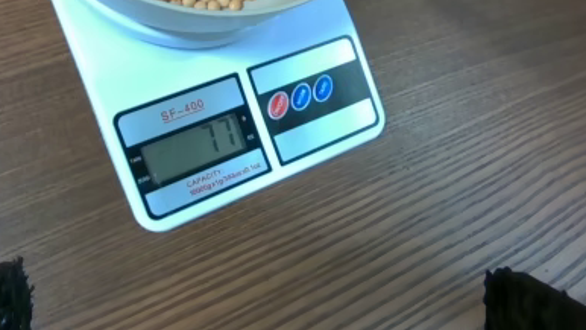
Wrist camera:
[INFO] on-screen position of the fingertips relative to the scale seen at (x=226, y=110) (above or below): below
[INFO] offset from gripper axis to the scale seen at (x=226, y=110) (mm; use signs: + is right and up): (-22, -38)
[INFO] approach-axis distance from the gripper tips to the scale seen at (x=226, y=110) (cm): 16.3
